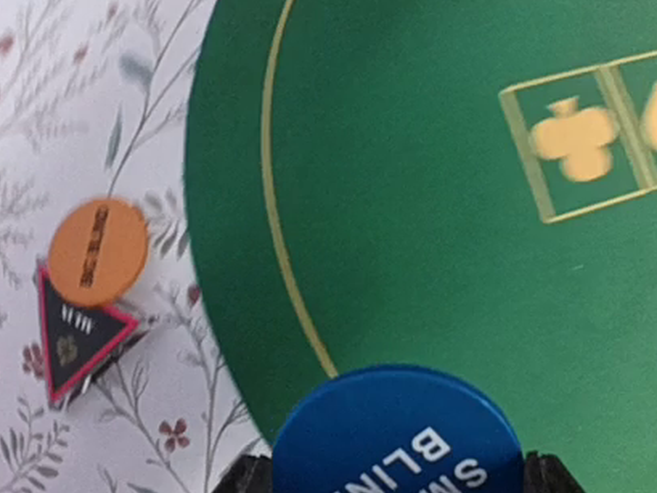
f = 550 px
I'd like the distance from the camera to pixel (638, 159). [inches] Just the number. 7.2
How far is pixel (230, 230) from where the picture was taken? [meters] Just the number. 0.213
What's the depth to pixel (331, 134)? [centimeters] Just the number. 21.0
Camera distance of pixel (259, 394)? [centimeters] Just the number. 20.1
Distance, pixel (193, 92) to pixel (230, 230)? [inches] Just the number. 2.6
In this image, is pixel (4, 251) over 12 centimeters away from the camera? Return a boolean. true
